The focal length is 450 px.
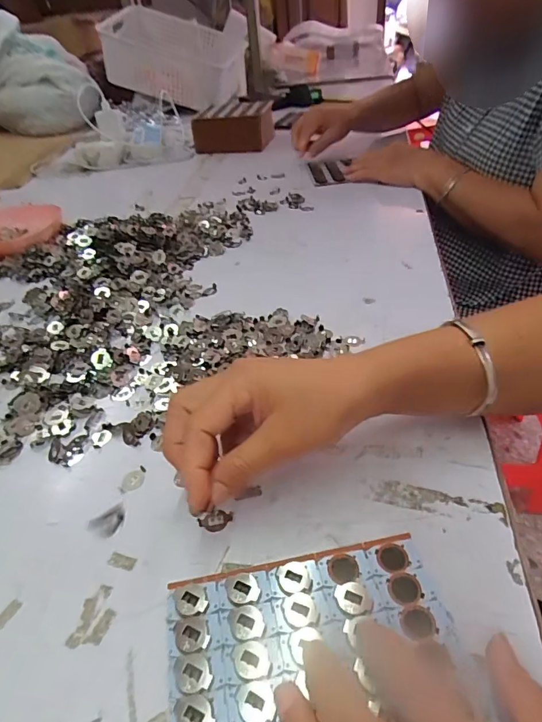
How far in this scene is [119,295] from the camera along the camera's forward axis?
51.8cm

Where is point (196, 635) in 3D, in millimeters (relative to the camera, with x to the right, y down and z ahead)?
(-41, 149, 245)

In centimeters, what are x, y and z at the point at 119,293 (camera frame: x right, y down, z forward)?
(-17.5, -7.8, 52.1)

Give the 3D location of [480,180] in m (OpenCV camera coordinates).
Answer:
(0.300, -0.258, 0.645)

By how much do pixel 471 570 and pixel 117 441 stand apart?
26.9 cm

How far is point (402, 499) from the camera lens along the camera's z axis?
30.4cm

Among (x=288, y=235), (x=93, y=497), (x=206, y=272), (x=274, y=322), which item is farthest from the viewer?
(x=288, y=235)

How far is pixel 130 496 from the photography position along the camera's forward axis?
0.33 metres

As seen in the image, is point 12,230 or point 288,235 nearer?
point 288,235

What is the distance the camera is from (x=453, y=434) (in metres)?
0.34

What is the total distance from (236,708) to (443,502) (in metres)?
0.17

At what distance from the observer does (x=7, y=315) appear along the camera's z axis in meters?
0.54

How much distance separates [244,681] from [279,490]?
116mm

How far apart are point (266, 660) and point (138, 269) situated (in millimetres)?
438

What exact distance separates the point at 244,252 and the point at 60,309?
0.24 metres

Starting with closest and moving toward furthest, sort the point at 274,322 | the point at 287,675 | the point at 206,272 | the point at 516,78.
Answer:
the point at 287,675
the point at 274,322
the point at 206,272
the point at 516,78

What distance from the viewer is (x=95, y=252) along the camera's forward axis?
627mm

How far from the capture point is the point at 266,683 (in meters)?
0.23

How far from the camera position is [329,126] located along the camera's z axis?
816 millimetres

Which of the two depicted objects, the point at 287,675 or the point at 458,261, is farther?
the point at 458,261

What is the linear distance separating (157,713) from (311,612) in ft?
0.30

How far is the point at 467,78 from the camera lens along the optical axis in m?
0.83

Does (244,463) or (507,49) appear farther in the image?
(507,49)
